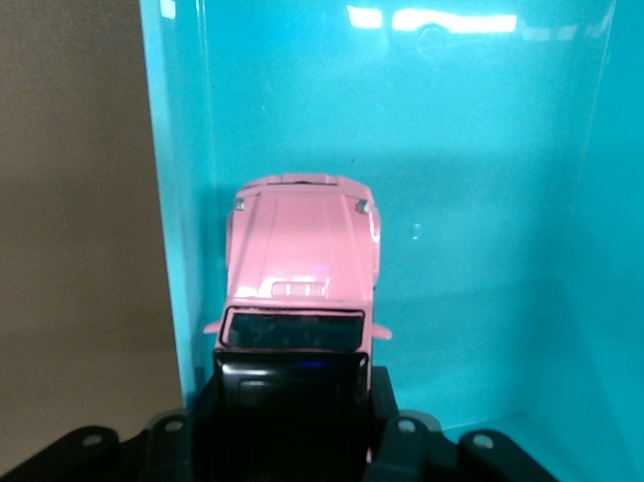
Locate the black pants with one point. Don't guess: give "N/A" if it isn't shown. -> N/A
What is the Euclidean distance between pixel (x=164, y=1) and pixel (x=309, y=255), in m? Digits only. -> 0.085
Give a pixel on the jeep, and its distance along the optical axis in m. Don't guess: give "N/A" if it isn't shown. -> (x=302, y=266), 0.137 m
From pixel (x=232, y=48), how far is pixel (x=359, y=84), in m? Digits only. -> 0.061
